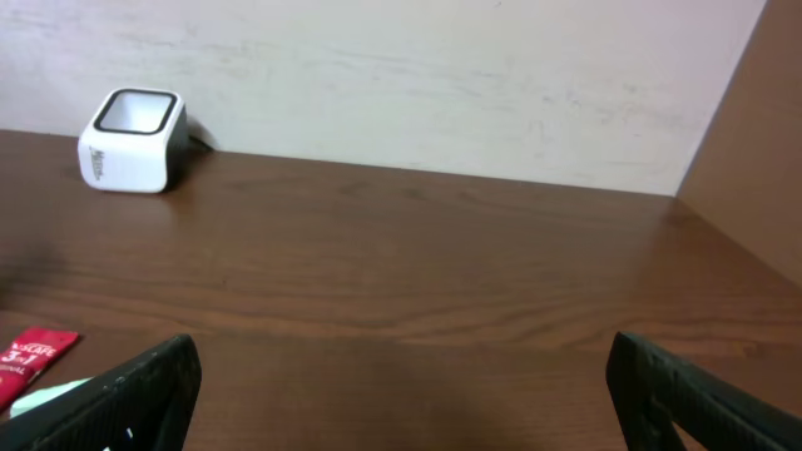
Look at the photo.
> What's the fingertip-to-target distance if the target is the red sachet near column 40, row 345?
29.9 cm
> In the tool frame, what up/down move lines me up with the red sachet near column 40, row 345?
down 11.5 cm
